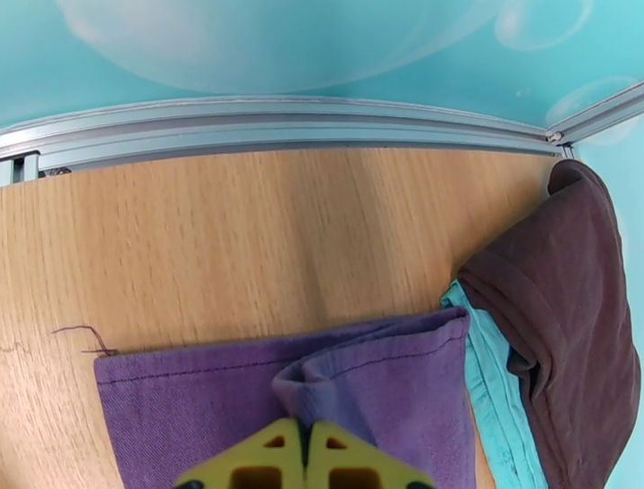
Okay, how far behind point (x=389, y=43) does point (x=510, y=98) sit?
Subtracting the depth of point (x=389, y=43) from that of point (x=510, y=98) gives 0.122 m.
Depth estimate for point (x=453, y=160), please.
From the viewpoint of this photo, point (x=453, y=160) is 0.282 m away.
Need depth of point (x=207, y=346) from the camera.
The picture puts point (x=207, y=346) at a depth of 0.174 m.
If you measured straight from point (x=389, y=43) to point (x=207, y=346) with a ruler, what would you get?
Taking depth into account, point (x=389, y=43) and point (x=207, y=346) are 0.231 m apart.
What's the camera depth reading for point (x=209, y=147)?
Point (x=209, y=147) has a depth from the camera of 0.244 m.
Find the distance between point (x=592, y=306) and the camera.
From the lens, point (x=592, y=306) is about 0.241 m away.
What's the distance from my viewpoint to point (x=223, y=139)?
Relative to the camera, point (x=223, y=139) sits at a depth of 0.248 m.
